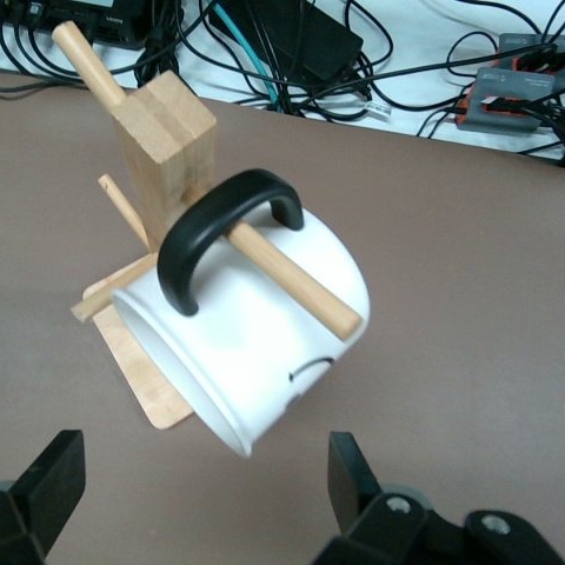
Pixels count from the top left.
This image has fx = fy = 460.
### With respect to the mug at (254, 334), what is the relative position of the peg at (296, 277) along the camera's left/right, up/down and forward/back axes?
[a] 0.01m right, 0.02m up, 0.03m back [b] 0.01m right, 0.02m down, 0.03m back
a

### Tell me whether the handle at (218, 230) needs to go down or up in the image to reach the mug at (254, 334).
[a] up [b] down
b

